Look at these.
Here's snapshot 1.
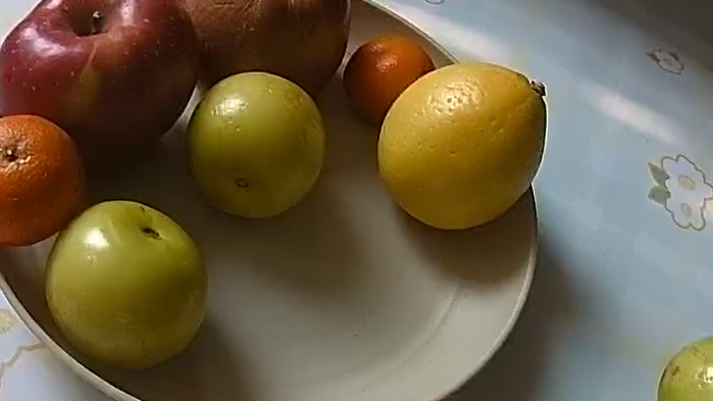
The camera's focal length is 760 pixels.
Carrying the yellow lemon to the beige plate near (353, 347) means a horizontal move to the left in the frame.
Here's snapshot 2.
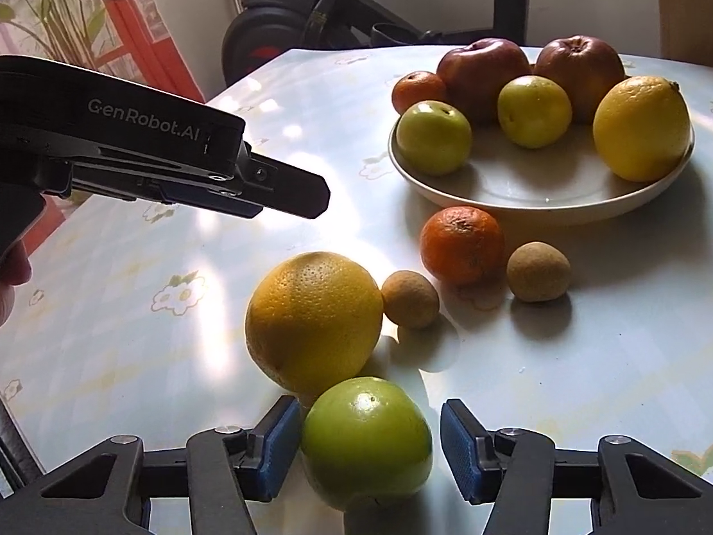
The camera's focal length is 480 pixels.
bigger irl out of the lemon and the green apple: the lemon
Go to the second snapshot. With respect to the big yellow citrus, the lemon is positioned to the right in the frame.
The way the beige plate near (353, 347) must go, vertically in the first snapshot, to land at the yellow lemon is up.
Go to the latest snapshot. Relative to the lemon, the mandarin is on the left in the image.
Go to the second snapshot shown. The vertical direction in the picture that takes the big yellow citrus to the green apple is down.
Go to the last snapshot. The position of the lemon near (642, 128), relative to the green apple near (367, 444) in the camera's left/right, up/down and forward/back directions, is 5in right, 5in up and 3in forward.
